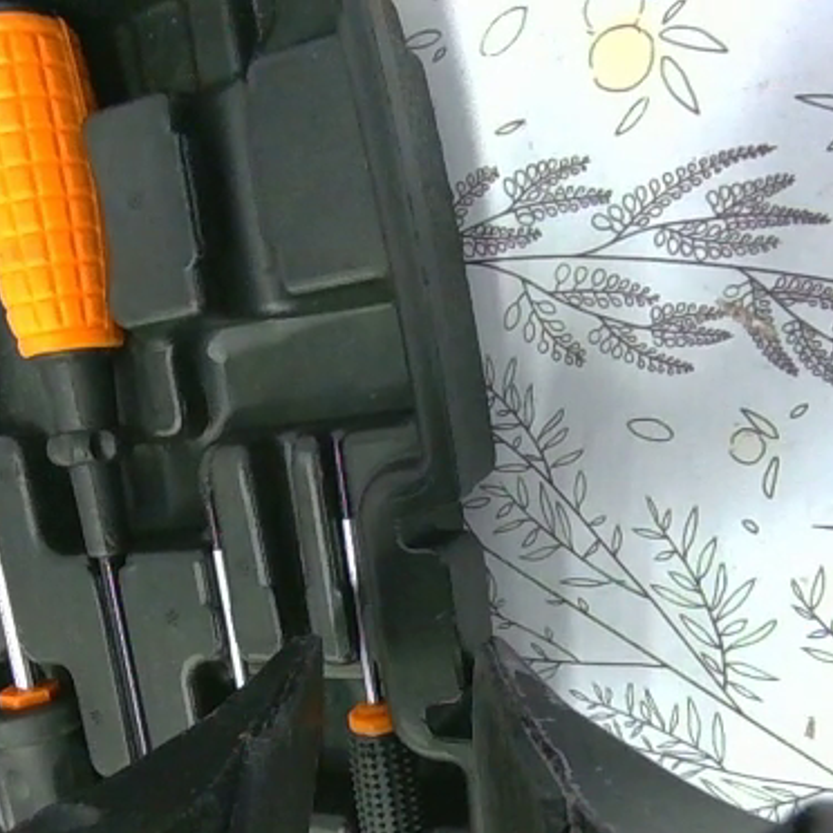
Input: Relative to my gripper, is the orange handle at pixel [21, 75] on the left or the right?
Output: left
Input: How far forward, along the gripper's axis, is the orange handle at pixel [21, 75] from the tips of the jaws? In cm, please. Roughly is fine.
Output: 9
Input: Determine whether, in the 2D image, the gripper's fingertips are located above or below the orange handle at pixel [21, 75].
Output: below
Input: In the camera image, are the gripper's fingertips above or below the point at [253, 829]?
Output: above
